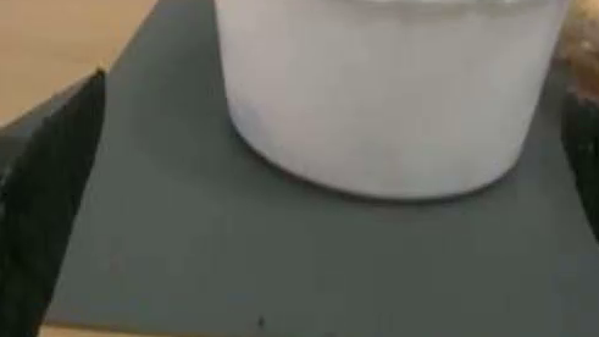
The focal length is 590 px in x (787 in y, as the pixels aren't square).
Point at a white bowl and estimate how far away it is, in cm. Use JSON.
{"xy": [389, 29], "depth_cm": 26.6}
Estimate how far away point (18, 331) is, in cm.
9.1
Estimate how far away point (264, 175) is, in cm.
32.7
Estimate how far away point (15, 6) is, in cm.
54.3
